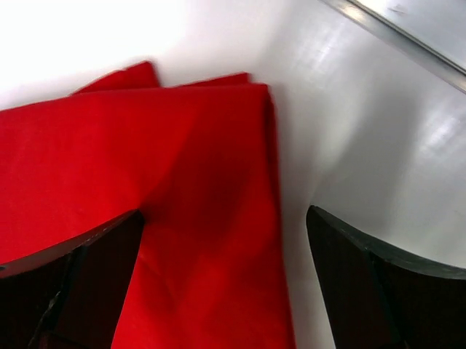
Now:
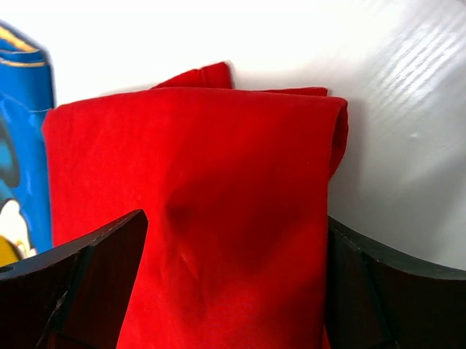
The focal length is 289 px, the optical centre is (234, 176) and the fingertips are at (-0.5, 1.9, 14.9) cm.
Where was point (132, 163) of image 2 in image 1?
[66, 177]
